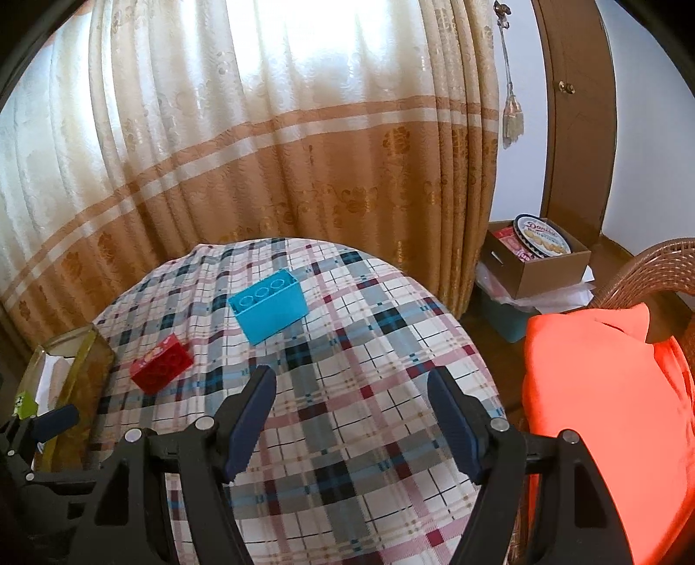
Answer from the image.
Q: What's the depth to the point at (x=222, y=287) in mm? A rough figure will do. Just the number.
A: 301
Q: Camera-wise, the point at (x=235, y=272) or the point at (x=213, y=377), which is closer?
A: point at (x=213, y=377)
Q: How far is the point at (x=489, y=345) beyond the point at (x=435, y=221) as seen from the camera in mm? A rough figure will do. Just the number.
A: 239
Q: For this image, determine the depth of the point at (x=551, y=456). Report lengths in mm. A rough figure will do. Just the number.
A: 55
